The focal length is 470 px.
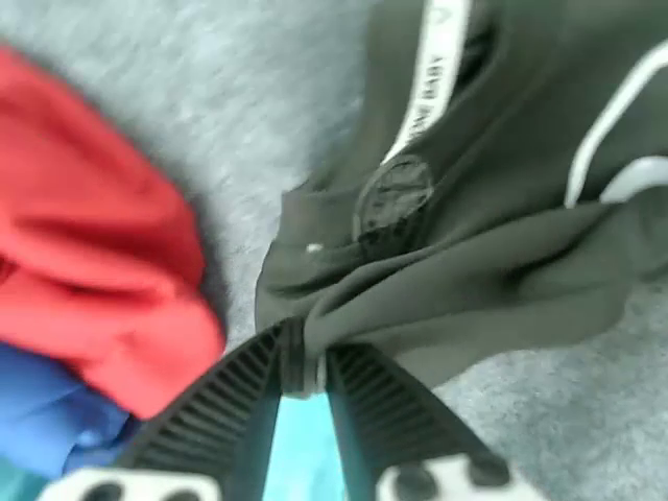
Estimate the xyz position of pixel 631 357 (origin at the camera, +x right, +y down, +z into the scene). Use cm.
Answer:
(13.2, 4.7, 20.7)

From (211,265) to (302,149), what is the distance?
2.52 inches

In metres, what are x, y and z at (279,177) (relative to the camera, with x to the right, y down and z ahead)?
(-0.022, -0.030, 0.192)

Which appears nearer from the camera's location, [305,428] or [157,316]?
[157,316]

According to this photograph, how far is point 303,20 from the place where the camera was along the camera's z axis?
0.576 feet

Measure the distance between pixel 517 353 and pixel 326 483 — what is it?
0.102 metres

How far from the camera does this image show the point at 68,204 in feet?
0.494

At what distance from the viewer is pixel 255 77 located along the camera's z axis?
182 mm

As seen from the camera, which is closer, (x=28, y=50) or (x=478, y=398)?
(x=28, y=50)

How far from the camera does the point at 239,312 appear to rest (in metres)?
0.211

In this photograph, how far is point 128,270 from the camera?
152 mm

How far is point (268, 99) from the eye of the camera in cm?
18.4

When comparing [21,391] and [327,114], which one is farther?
[327,114]

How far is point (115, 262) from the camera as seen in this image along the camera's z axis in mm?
151

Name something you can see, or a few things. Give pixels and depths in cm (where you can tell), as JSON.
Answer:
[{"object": "dark olive shirt", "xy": [470, 240]}, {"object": "soft red shirt", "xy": [95, 240], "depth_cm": 15.4}]

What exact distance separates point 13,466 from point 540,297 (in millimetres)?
221

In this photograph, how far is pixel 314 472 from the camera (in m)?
0.202

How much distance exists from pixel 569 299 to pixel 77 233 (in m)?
0.160
